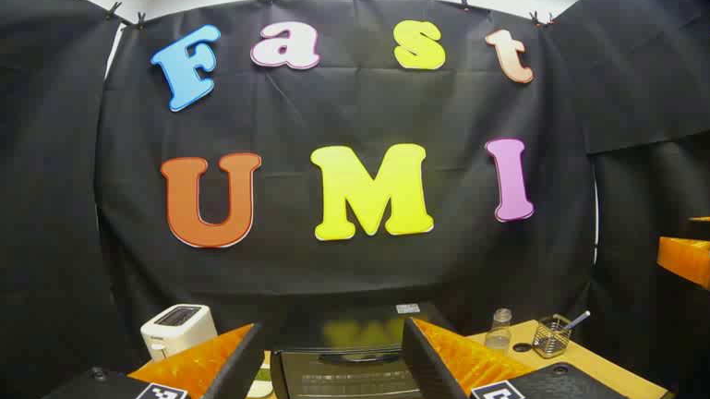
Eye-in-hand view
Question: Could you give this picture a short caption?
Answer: Colourful letters above a kitchen-style tabletop

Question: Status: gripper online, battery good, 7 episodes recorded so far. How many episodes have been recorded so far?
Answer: 7 episodes

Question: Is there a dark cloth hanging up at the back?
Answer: Yes, a black one.

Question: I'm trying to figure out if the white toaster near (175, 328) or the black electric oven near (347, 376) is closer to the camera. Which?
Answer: the black electric oven

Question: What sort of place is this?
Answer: It looks like a table set up with small kitchen items in front of a black cloth backdrop.

